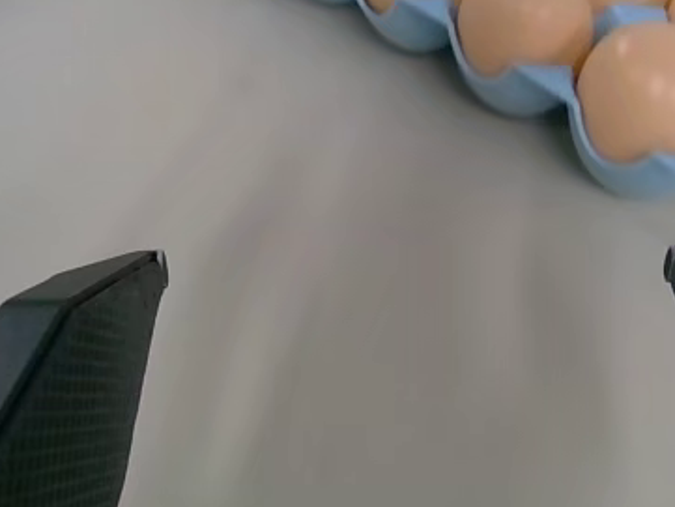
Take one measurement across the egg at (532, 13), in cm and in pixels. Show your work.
Real size: about 4.0 cm
Opposite edges: (456, 20), (590, 8)
Apparent size = sqrt((590 - 456)^2 + (20 - 8)^2) = 135 px
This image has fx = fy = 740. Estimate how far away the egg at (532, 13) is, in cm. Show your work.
Depth = focal length * real size / apparent size = 740 * 4.0 / 135 = 21.9 cm
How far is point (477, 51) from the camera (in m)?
0.226
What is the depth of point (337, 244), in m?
0.207
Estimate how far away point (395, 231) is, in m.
0.212
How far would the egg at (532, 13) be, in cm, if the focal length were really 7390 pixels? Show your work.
Depth = focal length * real size / apparent size = 7390 * 4.0 / 135 = 219.0 cm
